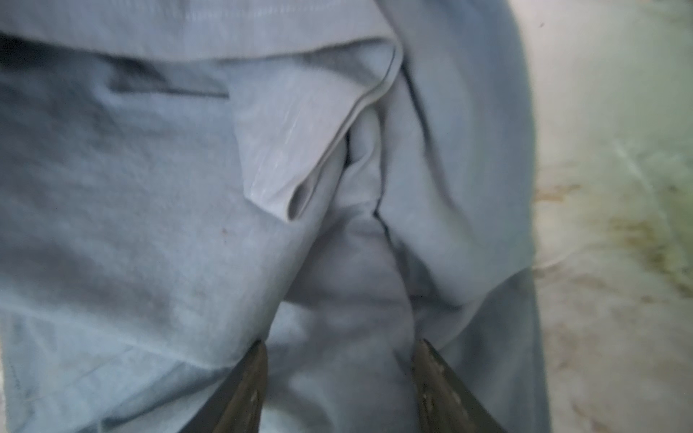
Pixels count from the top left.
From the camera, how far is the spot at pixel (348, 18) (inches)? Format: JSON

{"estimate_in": 3.3}

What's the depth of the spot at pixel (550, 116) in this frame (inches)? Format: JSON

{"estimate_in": 4.3}

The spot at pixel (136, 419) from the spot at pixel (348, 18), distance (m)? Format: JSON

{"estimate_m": 0.171}

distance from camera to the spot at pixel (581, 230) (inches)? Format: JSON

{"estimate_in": 3.9}

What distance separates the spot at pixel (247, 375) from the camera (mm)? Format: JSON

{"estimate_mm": 74}

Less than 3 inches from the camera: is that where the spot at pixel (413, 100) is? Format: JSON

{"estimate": false}

